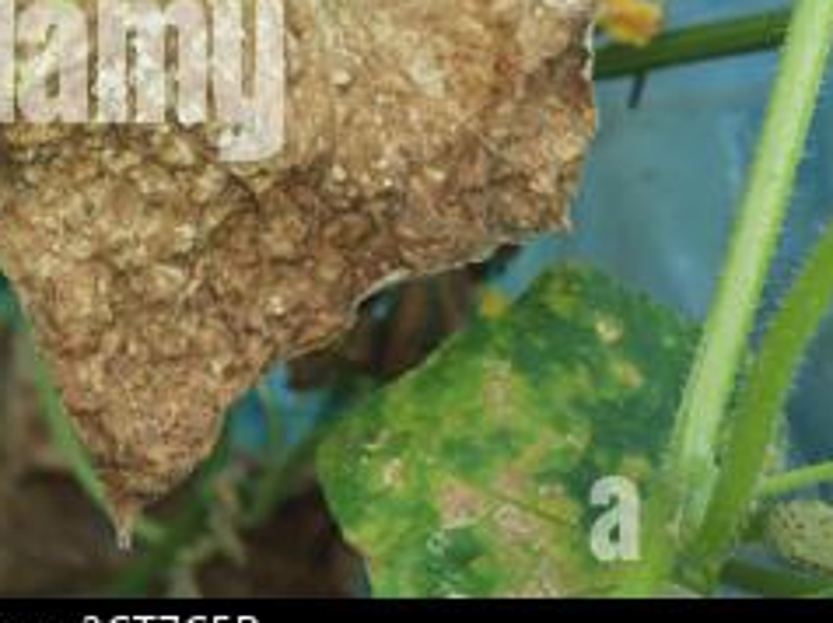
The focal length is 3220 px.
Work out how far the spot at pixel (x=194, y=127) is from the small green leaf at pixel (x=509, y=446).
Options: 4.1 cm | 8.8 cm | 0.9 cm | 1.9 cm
8.8 cm

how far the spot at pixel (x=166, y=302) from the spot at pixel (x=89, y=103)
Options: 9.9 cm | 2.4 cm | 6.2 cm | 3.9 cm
3.9 cm

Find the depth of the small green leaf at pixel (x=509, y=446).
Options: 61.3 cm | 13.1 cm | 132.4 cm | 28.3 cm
61.3 cm

